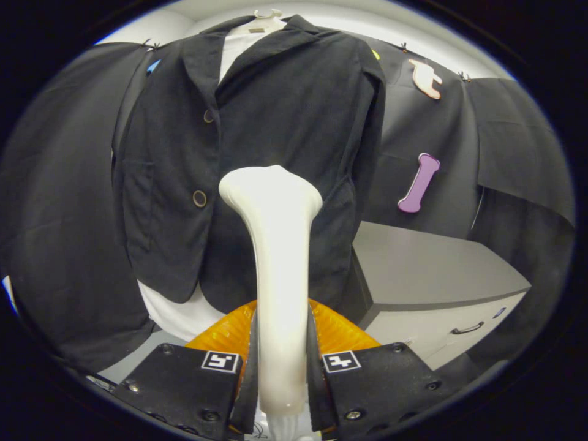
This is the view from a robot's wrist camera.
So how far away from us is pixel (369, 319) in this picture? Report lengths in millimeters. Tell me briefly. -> Relative to the camera, pixel (369, 319) sits at a depth of 189 millimeters.
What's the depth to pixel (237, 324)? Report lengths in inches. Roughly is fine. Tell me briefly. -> Pixel (237, 324) has a depth from the camera of 4 inches.
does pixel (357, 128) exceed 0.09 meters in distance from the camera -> Yes.
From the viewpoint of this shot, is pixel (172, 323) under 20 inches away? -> Yes.
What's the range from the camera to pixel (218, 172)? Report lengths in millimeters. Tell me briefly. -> The estimated depth of pixel (218, 172) from the camera is 224 millimeters.
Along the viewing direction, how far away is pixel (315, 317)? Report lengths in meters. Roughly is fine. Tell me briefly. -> The distance from the camera to pixel (315, 317) is 0.11 meters.
